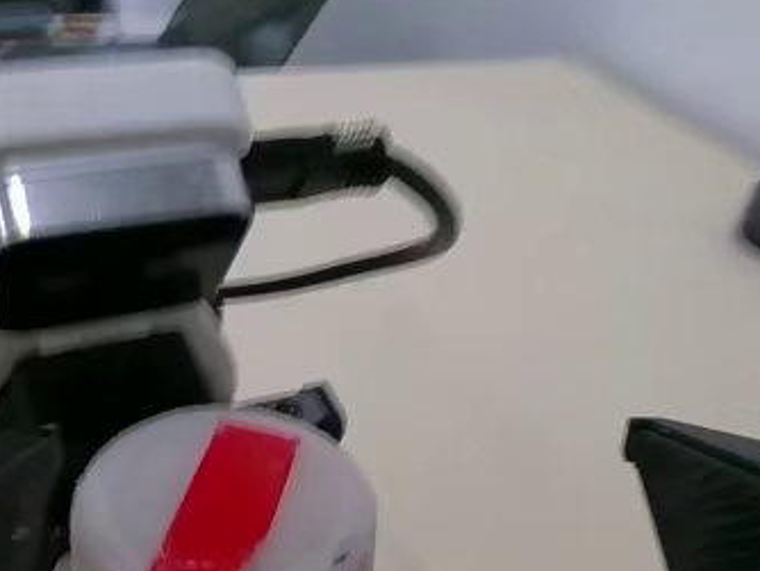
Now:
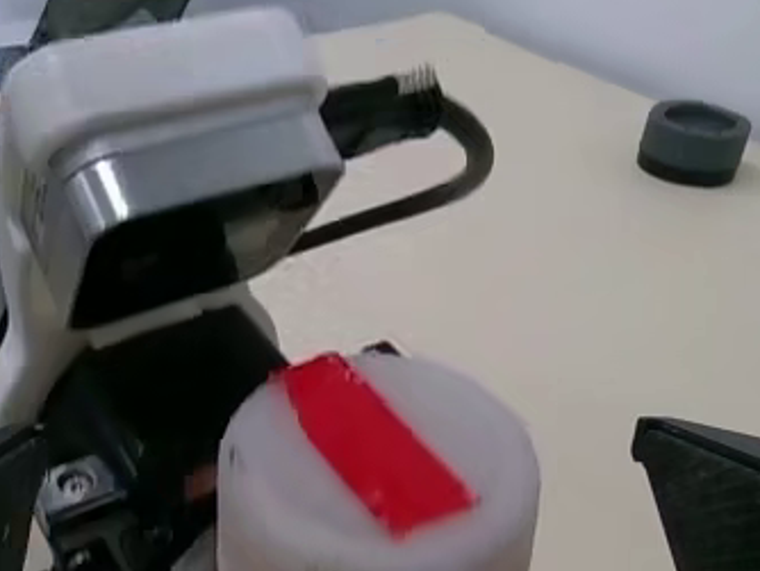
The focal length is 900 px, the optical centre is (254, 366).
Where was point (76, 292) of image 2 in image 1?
out of view
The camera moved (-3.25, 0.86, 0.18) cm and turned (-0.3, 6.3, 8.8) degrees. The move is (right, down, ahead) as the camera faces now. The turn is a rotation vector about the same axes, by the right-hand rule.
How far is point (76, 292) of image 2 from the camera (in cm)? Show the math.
Same point in image 1: out of view, so can't triangulate
Depth by eye ≈ 14.3 cm
